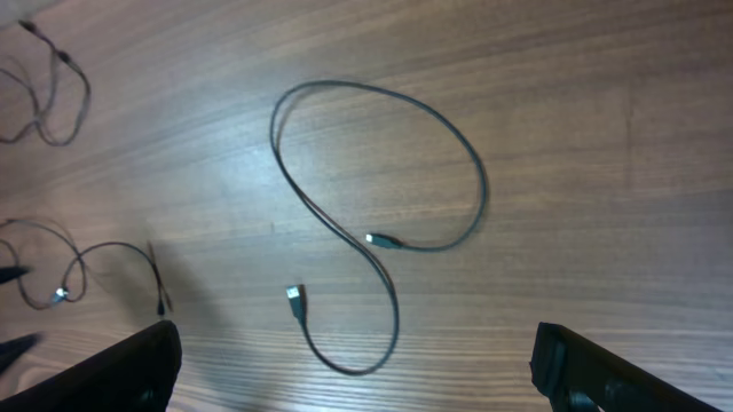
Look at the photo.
### Can you confirm the small plug located at (383, 240) lies to the right of the end effector? Reply YES or NO.
YES

### How far forward, along the gripper's axis, is the small plug located at (383, 240) from the tips of the jaws?
~11.1 inches

